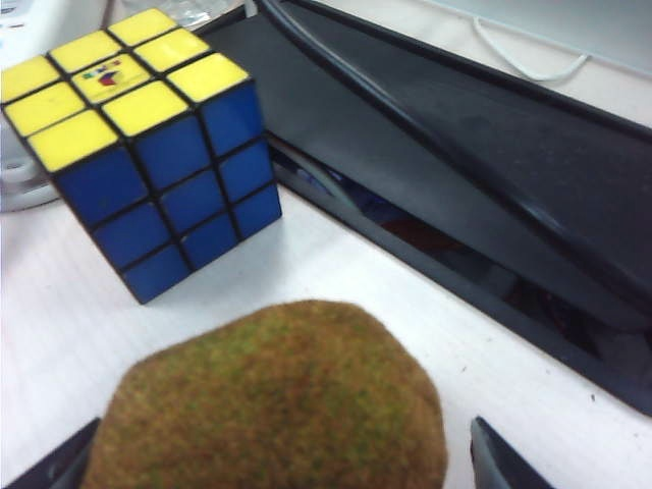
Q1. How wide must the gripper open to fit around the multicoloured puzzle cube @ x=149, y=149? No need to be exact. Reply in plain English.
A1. Edge to edge, the multicoloured puzzle cube @ x=149, y=149 spans 6 cm.

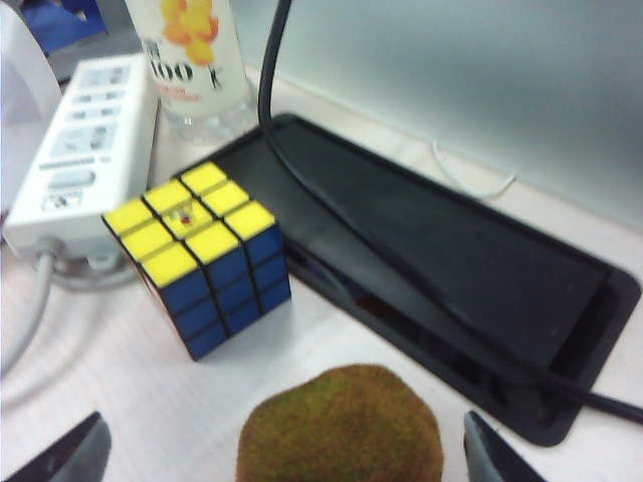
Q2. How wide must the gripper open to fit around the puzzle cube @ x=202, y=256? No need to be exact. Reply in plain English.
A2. Edge to edge, the puzzle cube @ x=202, y=256 spans 6 cm.

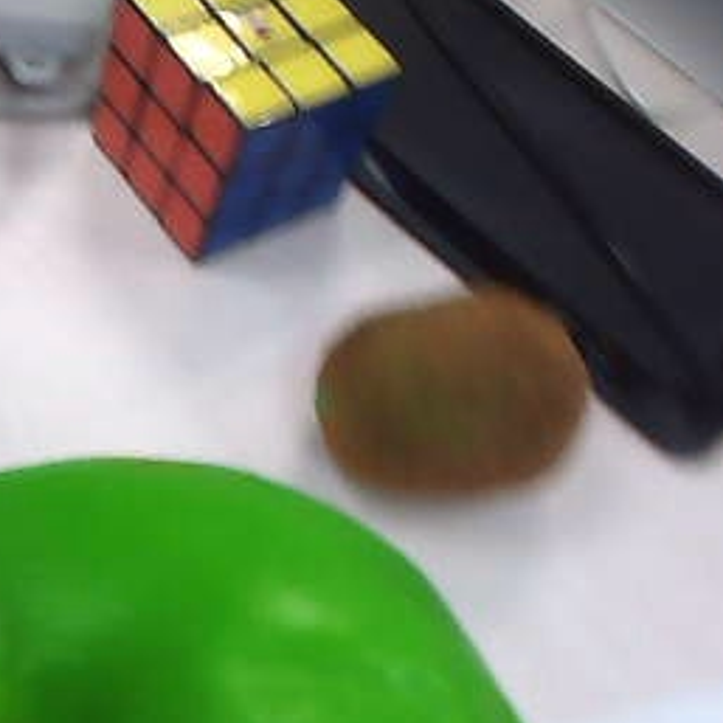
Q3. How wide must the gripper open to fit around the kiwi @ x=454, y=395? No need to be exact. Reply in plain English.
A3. Edge to edge, the kiwi @ x=454, y=395 spans 7 cm.

